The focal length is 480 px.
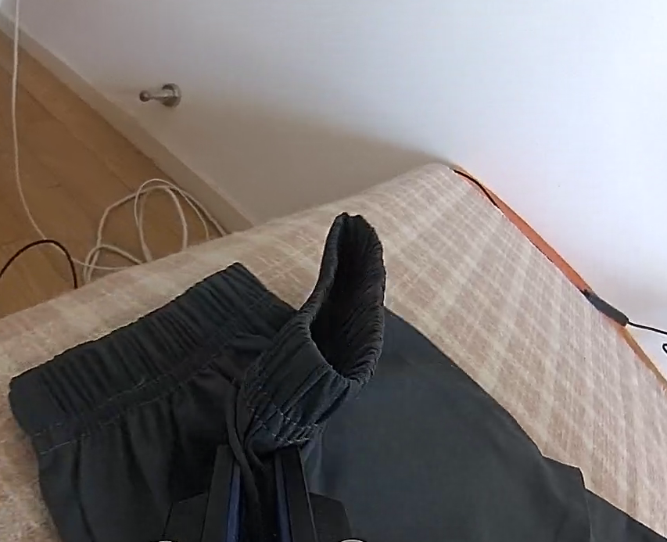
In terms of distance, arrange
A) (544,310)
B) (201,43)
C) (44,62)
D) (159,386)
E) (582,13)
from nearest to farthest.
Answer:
(159,386), (544,310), (582,13), (201,43), (44,62)

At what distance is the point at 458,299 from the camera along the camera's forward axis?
1.048ft

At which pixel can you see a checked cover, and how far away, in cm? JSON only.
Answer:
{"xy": [500, 284], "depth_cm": 38.6}

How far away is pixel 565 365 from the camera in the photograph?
35.1 cm

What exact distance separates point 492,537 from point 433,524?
0.107ft

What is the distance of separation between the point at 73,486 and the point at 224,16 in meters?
0.797

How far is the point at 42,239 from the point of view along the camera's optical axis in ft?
1.959

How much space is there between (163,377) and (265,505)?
0.057 meters

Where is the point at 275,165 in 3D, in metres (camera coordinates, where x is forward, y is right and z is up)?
(0.777, -0.092, 0.175)

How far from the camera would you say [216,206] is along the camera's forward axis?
2.764ft

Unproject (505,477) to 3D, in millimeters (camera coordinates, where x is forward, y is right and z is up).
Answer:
(186, 78, -86)

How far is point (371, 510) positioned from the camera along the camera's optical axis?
14.3 cm

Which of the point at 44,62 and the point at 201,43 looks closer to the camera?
the point at 201,43

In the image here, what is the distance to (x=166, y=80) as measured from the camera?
2.677ft

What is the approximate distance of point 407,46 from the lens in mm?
621

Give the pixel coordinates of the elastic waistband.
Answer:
(345, 299)

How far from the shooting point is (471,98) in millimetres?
608

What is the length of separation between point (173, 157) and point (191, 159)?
0.121ft

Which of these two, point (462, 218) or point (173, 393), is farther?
point (462, 218)
